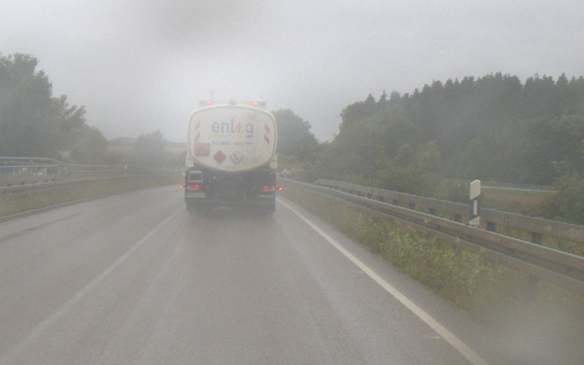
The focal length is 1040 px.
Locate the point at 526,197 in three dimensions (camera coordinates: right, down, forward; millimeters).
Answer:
(2914, 179, 13099)

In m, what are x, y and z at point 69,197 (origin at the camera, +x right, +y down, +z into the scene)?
(-7.77, 0.51, 36.27)

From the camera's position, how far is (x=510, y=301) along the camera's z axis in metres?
9.66

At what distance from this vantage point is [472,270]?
12.5m

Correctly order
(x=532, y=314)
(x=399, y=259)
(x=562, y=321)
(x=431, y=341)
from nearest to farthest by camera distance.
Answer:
(x=562, y=321), (x=431, y=341), (x=532, y=314), (x=399, y=259)

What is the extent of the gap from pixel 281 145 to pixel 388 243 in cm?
1017

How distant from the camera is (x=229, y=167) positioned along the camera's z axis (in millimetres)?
27270

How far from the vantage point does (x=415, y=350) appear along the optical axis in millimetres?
8496

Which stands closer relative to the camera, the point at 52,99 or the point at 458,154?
the point at 458,154

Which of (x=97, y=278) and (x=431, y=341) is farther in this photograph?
(x=97, y=278)

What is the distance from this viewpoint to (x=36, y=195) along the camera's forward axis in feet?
104

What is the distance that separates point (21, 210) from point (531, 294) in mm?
19215

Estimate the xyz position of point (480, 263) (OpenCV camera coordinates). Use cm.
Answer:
(221, 90, 1235)

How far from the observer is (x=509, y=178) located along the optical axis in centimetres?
1329

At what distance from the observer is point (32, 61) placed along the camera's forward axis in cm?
6017

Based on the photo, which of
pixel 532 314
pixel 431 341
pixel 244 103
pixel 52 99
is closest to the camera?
pixel 431 341

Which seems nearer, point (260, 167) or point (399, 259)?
point (399, 259)

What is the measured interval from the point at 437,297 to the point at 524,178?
84.2 inches

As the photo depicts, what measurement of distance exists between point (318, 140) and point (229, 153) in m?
2.37

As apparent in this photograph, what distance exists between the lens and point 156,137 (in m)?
27.2

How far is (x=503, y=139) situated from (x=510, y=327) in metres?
4.29

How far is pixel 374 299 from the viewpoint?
11.4 m

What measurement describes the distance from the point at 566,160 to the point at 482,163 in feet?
35.2
